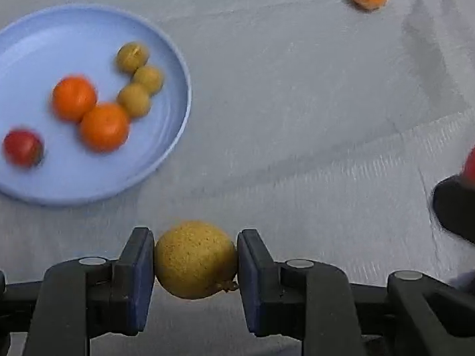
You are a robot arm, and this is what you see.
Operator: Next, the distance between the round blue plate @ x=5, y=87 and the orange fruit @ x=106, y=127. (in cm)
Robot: 10.8
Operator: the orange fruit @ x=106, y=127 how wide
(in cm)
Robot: 4.0
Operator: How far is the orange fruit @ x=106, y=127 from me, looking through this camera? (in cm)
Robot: 36.7
